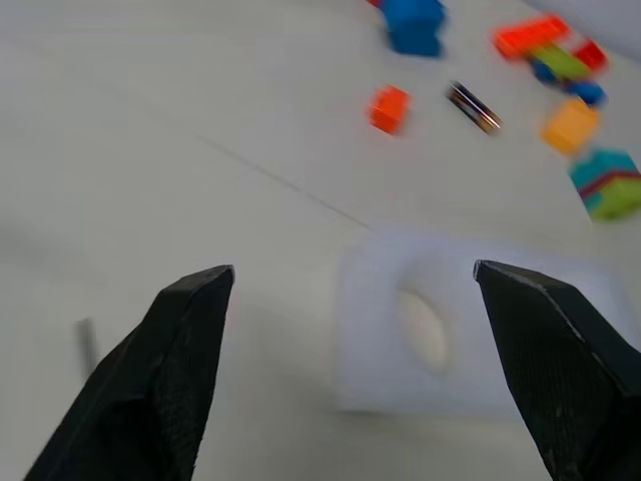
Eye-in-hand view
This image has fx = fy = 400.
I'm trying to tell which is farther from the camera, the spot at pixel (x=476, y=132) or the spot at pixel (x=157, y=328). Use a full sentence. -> Ranking the spot at pixel (x=476, y=132) and the spot at pixel (x=157, y=328) by depth, the farther comes out as the spot at pixel (x=476, y=132).
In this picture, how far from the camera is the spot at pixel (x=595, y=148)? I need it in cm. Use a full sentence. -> The camera is separated from the spot at pixel (x=595, y=148) by 43.0 centimetres.
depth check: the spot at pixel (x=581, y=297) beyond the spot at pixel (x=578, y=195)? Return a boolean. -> False
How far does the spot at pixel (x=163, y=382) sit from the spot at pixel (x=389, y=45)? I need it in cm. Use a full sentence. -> Measured point to point, the spot at pixel (x=389, y=45) and the spot at pixel (x=163, y=382) are 40.9 centimetres apart.
